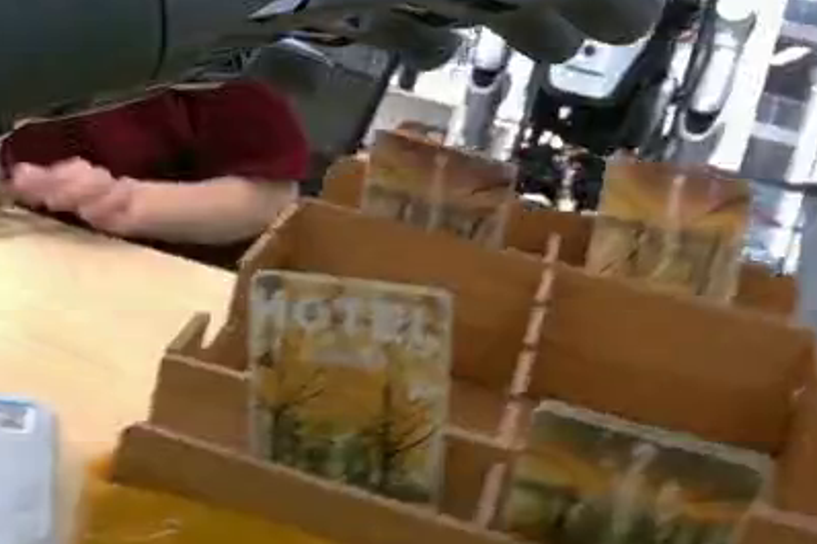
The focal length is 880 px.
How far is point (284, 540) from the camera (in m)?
0.219
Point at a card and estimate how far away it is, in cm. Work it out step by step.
Pixel: (349, 335)
Edge pixels: (252, 375), (448, 397)
Apparent size = √((448 − 252)² + (397 − 375)²) = 197 px
Physical size ≈ 5.3 cm
Depth = focal length × physical size / apparent size = 880 × 5.3 / 197 = 23.7 cm
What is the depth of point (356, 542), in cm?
21.7
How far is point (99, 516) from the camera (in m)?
0.222
